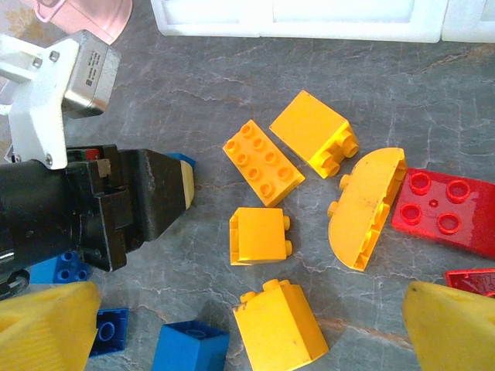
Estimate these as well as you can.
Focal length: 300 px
- If the hand sits mid-frame, which side of it, right or left, has more room to spare because of the blue brick at (63,270)?
= right
- If the blue brick at (63,270) were knocked directly away from the blue lego at (191,345), would it slide toward the left or right edge of the picture?
= left
- Suppose the image is a map with north at the bottom. Is the blue brick at (63,270) north of the blue lego at (191,345)?
= no
